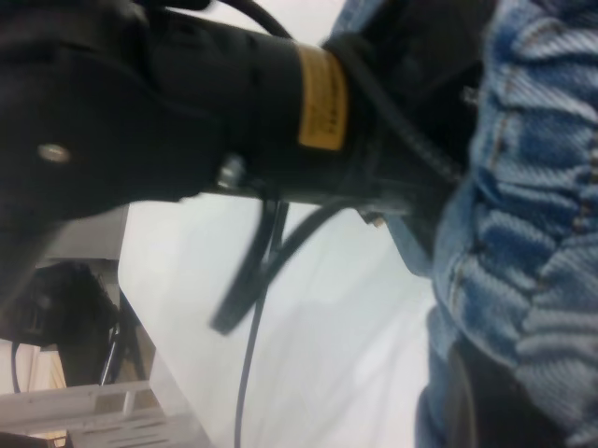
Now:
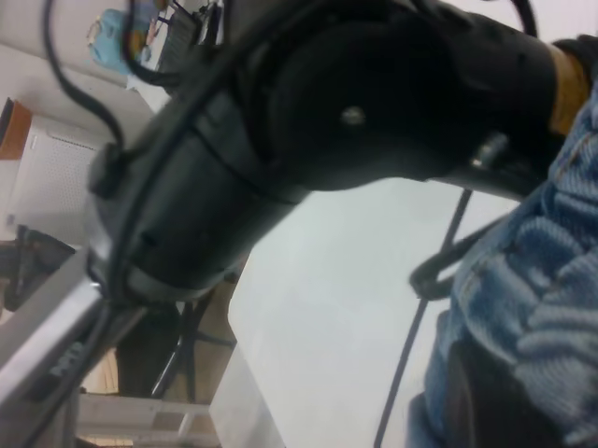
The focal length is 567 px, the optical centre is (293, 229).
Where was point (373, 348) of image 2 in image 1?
[229, 273]
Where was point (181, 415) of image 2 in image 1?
[123, 395]
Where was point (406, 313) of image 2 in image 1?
[249, 233]
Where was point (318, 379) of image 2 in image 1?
[194, 314]
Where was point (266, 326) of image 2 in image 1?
[150, 279]
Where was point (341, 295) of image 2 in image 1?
[202, 233]
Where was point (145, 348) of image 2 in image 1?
[85, 342]
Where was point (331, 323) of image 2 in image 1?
[197, 261]
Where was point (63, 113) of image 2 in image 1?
out of view
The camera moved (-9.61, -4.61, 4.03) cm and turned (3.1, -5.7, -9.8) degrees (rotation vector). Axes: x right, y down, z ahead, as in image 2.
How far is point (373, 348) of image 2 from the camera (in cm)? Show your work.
In image 1: (229, 273)
Lens distortion: small
With the camera's turn undone = (229, 273) rotated by (-3.1, 5.7, 9.8) degrees = (276, 297)
Disparity in x = 276 - 373 = -97 px
Pixels from centre = 276 - 293 = -17 px
Depth = (focal length * move right - pixels from centre * move ahead) / disparity = (567 * (-9.61) - (-17) * 4.03) / (-97) = (-5448.87 - (-68.51)) / (-97) = -5380.36 / (-97) = 55.5 cm
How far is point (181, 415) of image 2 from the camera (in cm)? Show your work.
In image 1: (123, 395)
Lens distortion: small
With the camera's turn undone = (123, 395) rotated by (-3.1, 5.7, 9.8) degrees = (153, 397)
Disparity in x = 153 - 181 = -28 px
Pixels from centre = 153 - 293 = -140 px
Depth = (focal length * move right - pixels from centre * move ahead) / disparity = (567 * (-9.61) - (-140) * 4.03) / (-28) = (-5448.87 - (-564.2)) / (-28) = -4884.67 / (-28) = 174.5 cm
